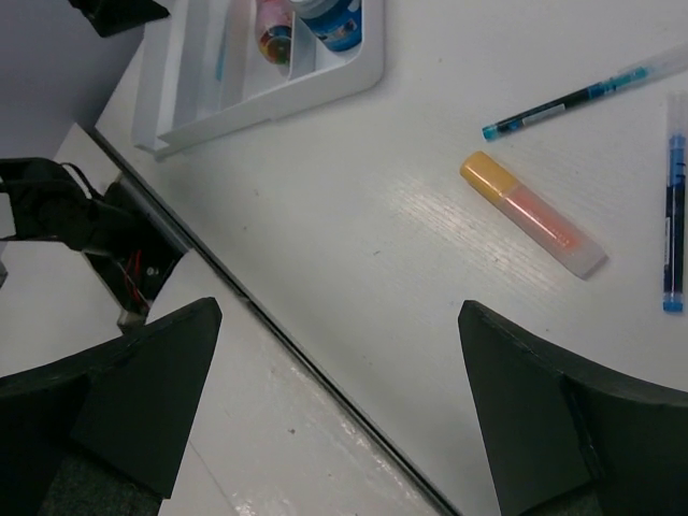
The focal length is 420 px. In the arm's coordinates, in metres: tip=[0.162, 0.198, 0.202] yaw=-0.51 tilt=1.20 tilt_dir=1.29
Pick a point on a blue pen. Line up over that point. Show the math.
Blue pen: at (672, 61)
Where the gripper would land: (479, 341)
Error right in the picture ≈ 0.143 m
Error up in the picture ≈ 0.179 m
Picture right, in the arm's axes = (cos(yaw), sin(yaw)) = (cos(-0.51), sin(-0.51)) = (0.873, -0.488)
Picture up, in the arm's axes = (-sin(yaw), cos(yaw)) = (0.488, 0.873)
Move = error right × picture right + error up × picture up = 0.143 × (0.873, -0.488) + 0.179 × (0.488, 0.873) = (0.212, 0.086) m
Goal = tip + move = (0.162, 0.198) + (0.212, 0.086) = (0.374, 0.284) m
Distance to move = √(0.212² + 0.086²) = 0.229 m
Lined up before the move (within 0.02 m)? 0.229 ≥ 0.02, so no
